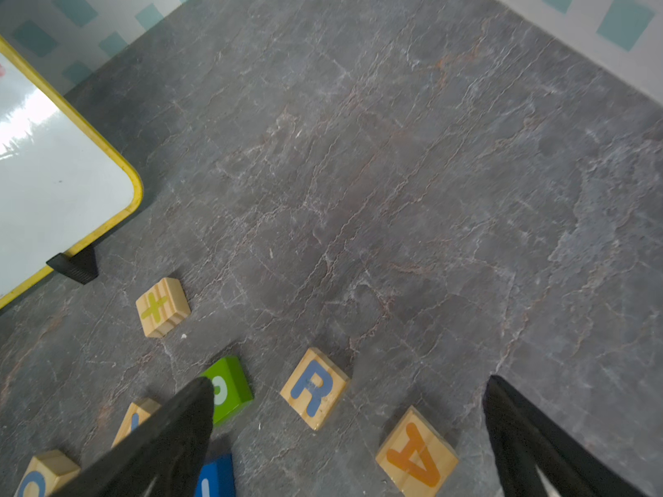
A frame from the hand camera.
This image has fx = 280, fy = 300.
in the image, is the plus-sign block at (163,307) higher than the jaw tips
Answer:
Yes.
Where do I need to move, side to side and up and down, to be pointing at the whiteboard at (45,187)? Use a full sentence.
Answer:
Centering the claw on the whiteboard at (45,187) means moving it 0.232m left and 0.028m up.
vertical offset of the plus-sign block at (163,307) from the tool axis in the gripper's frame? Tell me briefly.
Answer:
Move 0.043m down.
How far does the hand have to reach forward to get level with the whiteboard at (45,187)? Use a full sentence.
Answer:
Along the tool axis, the whiteboard at (45,187) sits beyond the tool tip by 0.140m.
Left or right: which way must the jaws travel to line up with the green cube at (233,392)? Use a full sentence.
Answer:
Compared with the jaws, the green cube at (233,392) is off to the left.
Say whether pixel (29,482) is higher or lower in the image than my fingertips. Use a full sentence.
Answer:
In the image, pixel (29,482) appears lower than the fingertips.
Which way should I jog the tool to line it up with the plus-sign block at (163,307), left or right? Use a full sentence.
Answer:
To center on the plus-sign block at (163,307), the arm must translate left.
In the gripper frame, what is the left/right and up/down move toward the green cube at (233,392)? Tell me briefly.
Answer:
Move the gripper 0.073m left and 0.066m down.
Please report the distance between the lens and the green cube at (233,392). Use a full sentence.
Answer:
From the lens, the green cube at (233,392) is about 0.171m away.
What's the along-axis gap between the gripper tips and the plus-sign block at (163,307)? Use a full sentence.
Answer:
The along-axis distance from the fingertips to the plus-sign block at (163,307) works out to 0.097m.
